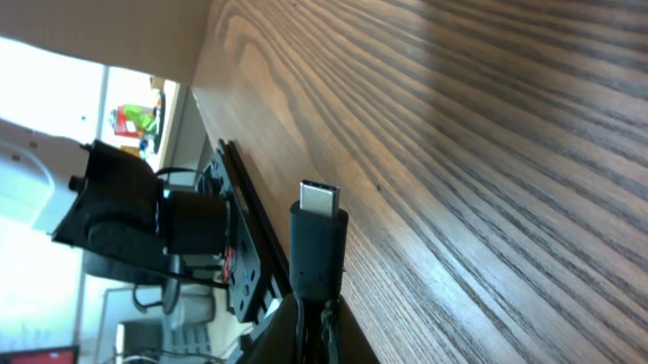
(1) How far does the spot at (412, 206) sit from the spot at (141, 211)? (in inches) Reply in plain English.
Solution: The vector from the spot at (141, 211) to the spot at (412, 206) has a length of 8.5 in.
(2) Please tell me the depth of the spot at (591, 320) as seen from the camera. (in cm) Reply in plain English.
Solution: Seen from the camera, the spot at (591, 320) lies at a depth of 11.9 cm.
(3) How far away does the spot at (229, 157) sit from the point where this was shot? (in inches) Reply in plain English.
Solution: Along the camera's viewing axis, the spot at (229, 157) is 17.2 in out.
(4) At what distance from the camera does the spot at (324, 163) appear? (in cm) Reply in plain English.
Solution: The camera is separated from the spot at (324, 163) by 27.4 cm.
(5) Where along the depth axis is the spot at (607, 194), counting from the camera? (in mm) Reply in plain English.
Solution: The spot at (607, 194) appears at a camera distance of 119 mm.
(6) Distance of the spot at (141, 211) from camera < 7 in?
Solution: No
